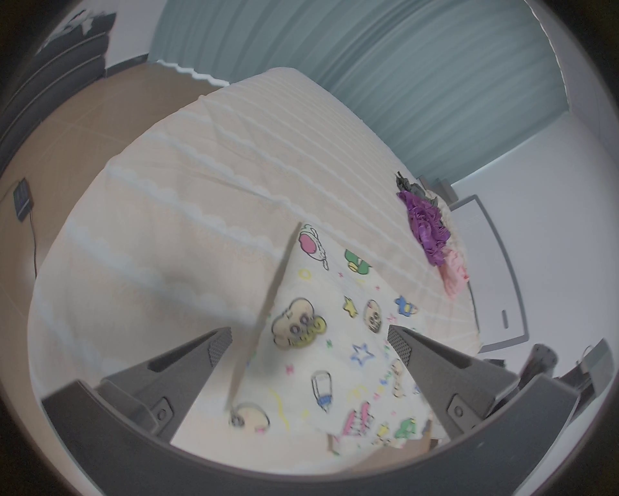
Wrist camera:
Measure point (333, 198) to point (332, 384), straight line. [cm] 27.7 centimetres.
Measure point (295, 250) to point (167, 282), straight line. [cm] 12.6 centimetres.
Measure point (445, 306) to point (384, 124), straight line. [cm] 142.4 centimetres.
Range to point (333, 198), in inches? 11.8 inches.
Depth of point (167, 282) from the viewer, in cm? 11.3 centimetres.
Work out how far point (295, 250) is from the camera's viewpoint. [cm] 17.9 centimetres.
